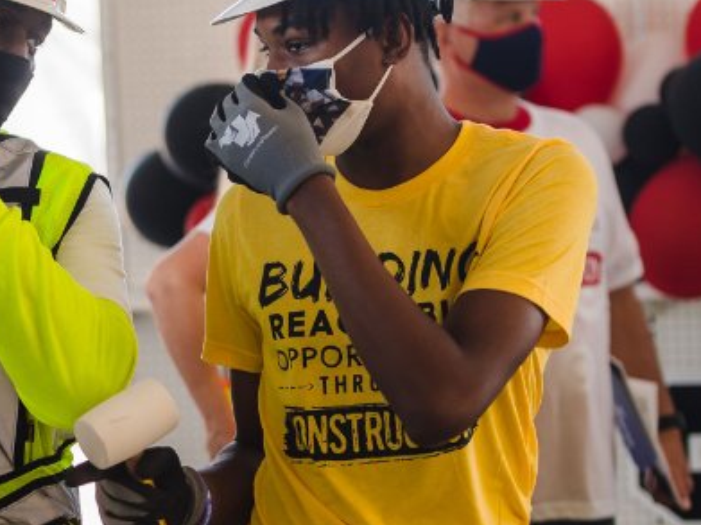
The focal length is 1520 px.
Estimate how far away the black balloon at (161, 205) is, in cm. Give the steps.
Endpoints: (127, 180), (186, 230)
Physical size ≈ 24.8 cm
Size in the image = √((186 − 127)² + (230 − 180)²) = 77 px
Depth = focal length × physical size / size in the image = 1520 × 24.8 / 77 = 489.6 cm
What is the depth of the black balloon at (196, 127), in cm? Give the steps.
Endpoints: (218, 81), (202, 189)
Physical size ≈ 33.6 cm
Size in the image = √((218 − 202)² + (189 − 81)²) = 109 px
Depth = focal length × physical size / size in the image = 1520 × 33.6 / 109 = 468.6 cm
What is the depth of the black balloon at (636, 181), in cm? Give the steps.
Endpoints: (656, 164), (625, 211)
Physical size ≈ 17.9 cm
Size in the image = √((656 − 625)² + (211 − 164)²) = 56 px
Depth = focal length × physical size / size in the image = 1520 × 17.9 / 56 = 485.9 cm
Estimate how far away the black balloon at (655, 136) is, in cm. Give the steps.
Endpoints: (651, 103), (651, 169)
Physical size ≈ 20.8 cm
Size in the image = 169 − 103 = 66 px
Depth = focal length × physical size / size in the image = 1520 × 20.8 / 66 = 479.0 cm
